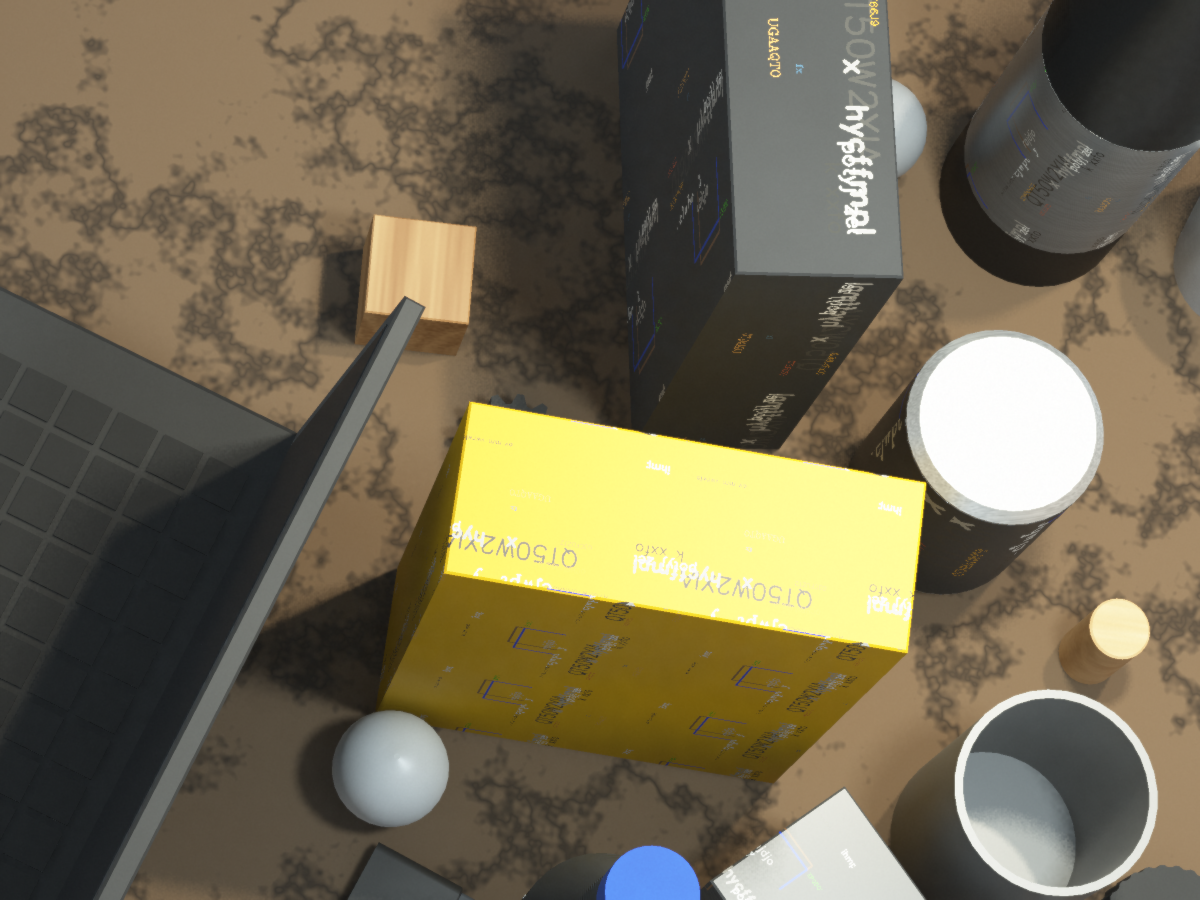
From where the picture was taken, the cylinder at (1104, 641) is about 1.4m away.
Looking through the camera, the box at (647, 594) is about 1.2m away.
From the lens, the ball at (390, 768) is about 1.3m away.
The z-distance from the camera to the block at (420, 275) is 1.4m.
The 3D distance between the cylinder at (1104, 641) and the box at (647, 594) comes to 0.3m.
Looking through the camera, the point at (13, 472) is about 1.4m away.
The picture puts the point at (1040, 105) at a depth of 1.4m.
